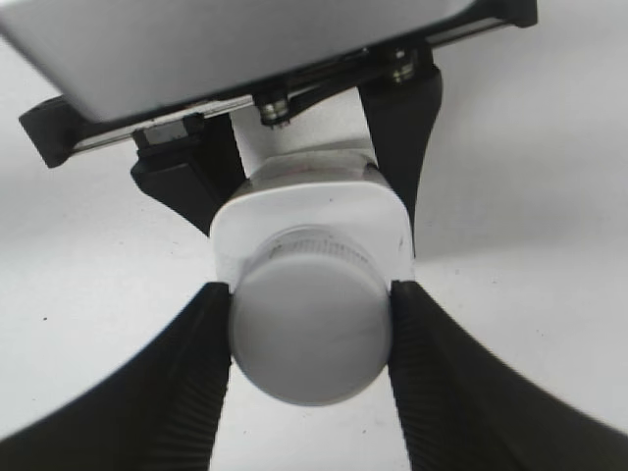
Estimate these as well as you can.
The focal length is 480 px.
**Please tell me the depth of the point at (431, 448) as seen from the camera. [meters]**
Looks like 0.088 meters.

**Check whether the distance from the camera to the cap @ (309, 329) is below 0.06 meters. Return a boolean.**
false

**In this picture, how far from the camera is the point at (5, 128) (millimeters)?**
230 millimeters or so.

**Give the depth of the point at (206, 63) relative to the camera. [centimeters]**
6.6 centimeters from the camera.

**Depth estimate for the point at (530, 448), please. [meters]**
0.058 meters.

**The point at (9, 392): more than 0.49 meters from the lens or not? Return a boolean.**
false

